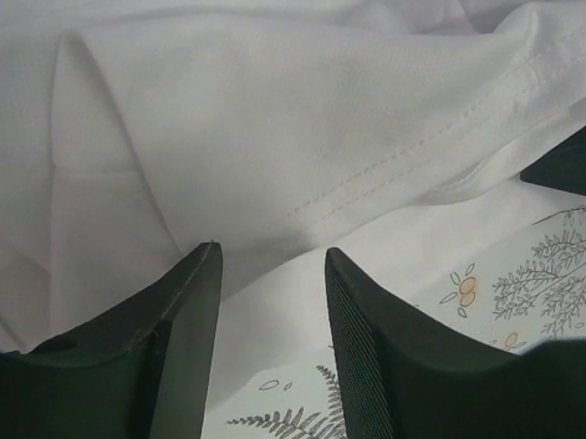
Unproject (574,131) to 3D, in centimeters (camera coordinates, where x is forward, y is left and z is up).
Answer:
(17.6, -10.1, 3.2)

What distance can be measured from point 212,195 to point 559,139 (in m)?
0.124

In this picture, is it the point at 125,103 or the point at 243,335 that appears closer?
the point at 125,103

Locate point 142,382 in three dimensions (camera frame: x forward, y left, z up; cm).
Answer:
(6.8, 2.1, -2.3)

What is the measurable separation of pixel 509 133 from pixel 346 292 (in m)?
0.083

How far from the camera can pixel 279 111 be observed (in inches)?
5.38

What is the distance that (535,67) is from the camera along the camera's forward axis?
147mm

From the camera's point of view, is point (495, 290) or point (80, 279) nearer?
point (80, 279)

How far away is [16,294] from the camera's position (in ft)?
0.473

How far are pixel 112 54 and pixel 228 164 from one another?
42 millimetres

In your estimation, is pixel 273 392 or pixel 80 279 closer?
pixel 80 279

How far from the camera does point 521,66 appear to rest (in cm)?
14.6

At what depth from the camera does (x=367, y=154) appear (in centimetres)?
14.5

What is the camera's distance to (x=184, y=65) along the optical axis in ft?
0.413

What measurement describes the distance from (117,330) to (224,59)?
78 millimetres

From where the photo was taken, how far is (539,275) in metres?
0.257

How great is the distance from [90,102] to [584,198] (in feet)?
0.776

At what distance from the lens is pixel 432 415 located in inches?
2.07

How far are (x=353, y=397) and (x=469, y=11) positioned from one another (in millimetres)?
143

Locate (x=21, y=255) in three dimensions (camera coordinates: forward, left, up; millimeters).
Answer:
(140, 80, -11)

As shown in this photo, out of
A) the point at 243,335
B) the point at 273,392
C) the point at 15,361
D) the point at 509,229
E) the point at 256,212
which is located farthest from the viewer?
the point at 509,229

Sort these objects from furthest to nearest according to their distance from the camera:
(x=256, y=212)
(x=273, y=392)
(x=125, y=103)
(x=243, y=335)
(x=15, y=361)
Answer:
(x=273, y=392) → (x=243, y=335) → (x=256, y=212) → (x=125, y=103) → (x=15, y=361)

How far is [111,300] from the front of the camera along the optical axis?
146mm
